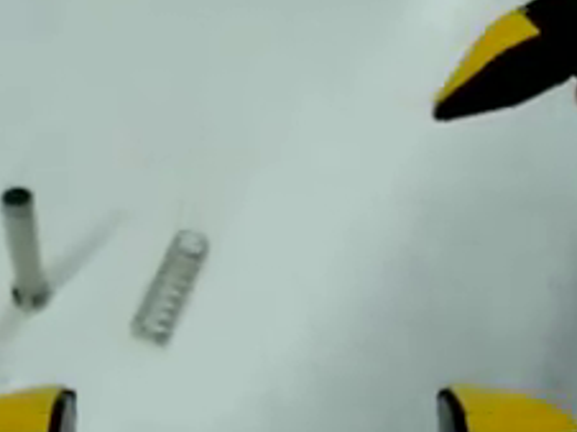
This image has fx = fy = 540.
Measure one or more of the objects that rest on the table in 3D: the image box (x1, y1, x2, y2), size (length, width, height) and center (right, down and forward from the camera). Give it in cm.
metal cylinder: [3, 187, 51, 309], [1.3, 0.8, 5.7], [-9.4, 1.7, 17.9] cm

